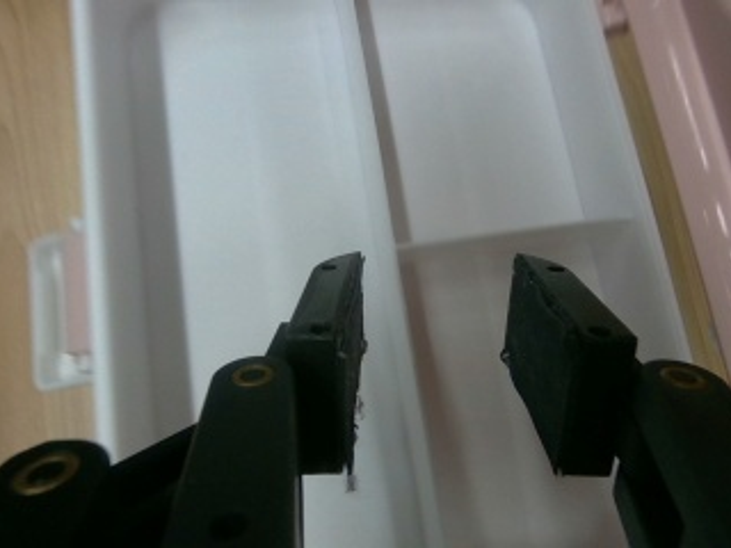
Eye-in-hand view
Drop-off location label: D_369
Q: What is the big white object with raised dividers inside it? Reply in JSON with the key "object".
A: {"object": "compartment tray"}
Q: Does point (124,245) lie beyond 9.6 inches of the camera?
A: no
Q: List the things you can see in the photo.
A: There is a white divided tray, a pair of black gripper fingers, a pink plastic object at the right edge and a wooden surface.
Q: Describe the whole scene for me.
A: A robot gripper's two dark fingers are open above a pale container split into sections, and the sections look empty. The container rests on a light wood-coloured surface, with something pink and shiny beside it on the right.
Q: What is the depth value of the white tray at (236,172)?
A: 6.3 inches
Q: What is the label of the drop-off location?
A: The drop-off location label is D_369.
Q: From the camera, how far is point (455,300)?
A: 6.1 inches
